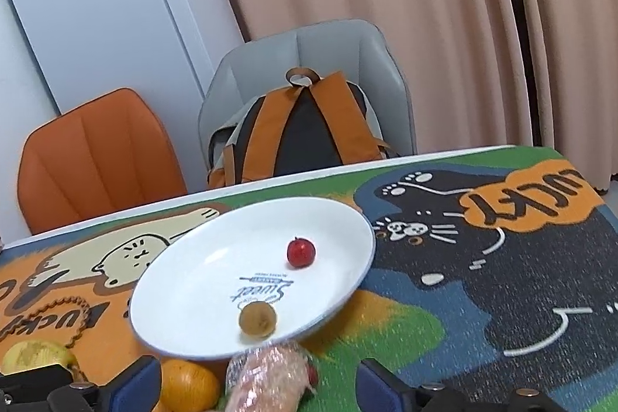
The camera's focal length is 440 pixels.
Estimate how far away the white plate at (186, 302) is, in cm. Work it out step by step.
True size ≈ 20.3 cm
Edges: (130, 312), (374, 241)
Apparent size = √((374 - 130)² + (312 - 241)²) = 254 px
Depth = focal length × true size / apparent size = 440 × 20.3 / 254 = 35.2 cm
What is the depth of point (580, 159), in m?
1.342
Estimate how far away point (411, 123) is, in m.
0.763
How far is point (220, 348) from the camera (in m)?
0.323
